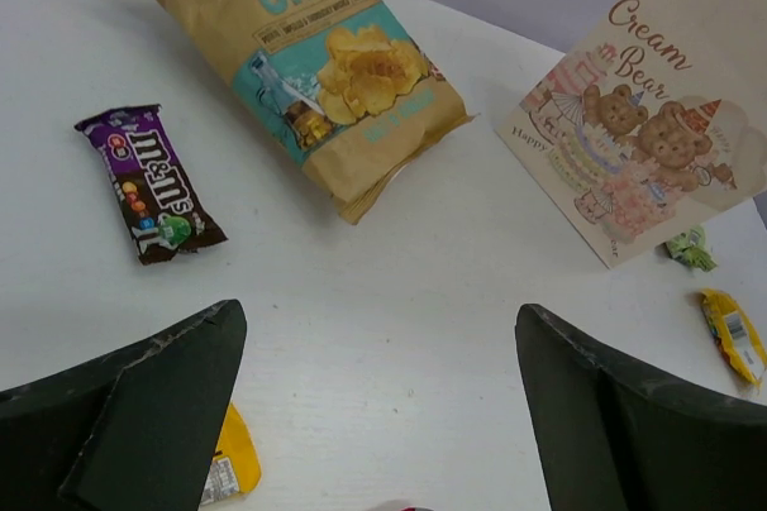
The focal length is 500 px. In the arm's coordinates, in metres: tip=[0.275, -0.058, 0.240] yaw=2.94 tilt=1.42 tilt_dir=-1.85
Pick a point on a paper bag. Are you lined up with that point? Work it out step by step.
Paper bag: at (673, 114)
Where the gripper would land, going straight down: (238, 433)
Offset right in the image ≈ 0.314 m
Offset up in the image ≈ 0.275 m
Image right, in the arm's axes = (cos(yaw), sin(yaw)) = (cos(2.94), sin(2.94)) = (-0.980, 0.200)
Image up, in the arm's axes = (-sin(yaw), cos(yaw)) = (-0.200, -0.980)
Move = offset right × image right + offset up × image up = 0.314 × (-0.980, 0.200) + 0.275 × (-0.200, -0.980) = (-0.363, -0.207) m
Goal = tip + move = (0.275, -0.058) + (-0.363, -0.207) = (-0.088, -0.265) m
Distance to move = √((-0.363)² + (-0.207)²) = 0.418 m
Lined up (within 0.02 m)? 0.418 ≥ 0.02, so no
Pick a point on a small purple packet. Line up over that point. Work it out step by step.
Small purple packet: at (167, 220)
Where the gripper would land, going straight down: (238, 433)
Offset right in the image ≈ -0.073 m
Offset up in the image ≈ 0.135 m
Image right, in the arm's axes = (cos(yaw), sin(yaw)) = (cos(2.94), sin(2.94)) = (-0.980, 0.200)
Image up, in the arm's axes = (-sin(yaw), cos(yaw)) = (-0.200, -0.980)
Move = offset right × image right + offset up × image up = -0.073 × (-0.980, 0.200) + 0.135 × (-0.200, -0.980) = (0.045, -0.147) m
Goal = tip + move = (0.275, -0.058) + (0.045, -0.147) = (0.320, -0.205) m
Distance to move = √(0.045² + (-0.147)²) = 0.154 m
Already lined up (within 0.02 m)? 0.154 ≥ 0.02, so no
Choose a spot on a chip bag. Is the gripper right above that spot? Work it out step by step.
Chip bag: at (287, 24)
Where the gripper would land, going straight down: (238, 433)
Offset right in the image ≈ -0.023 m, ignoring height (the point only appears right of the landing spot because of the viewpoint)
Offset up in the image ≈ 0.294 m
Image right, in the arm's axes = (cos(yaw), sin(yaw)) = (cos(2.94), sin(2.94)) = (-0.980, 0.200)
Image up, in the arm's axes = (-sin(yaw), cos(yaw)) = (-0.200, -0.980)
Move = offset right × image right + offset up × image up = -0.023 × (-0.980, 0.200) + 0.294 × (-0.200, -0.980) = (-0.036, -0.293) m
Goal = tip + move = (0.275, -0.058) + (-0.036, -0.293) = (0.239, -0.351) m
Distance to move = √((-0.036)² + (-0.293)²) = 0.295 m
Lined up (within 0.02 m)? 0.295 ≥ 0.02, so no
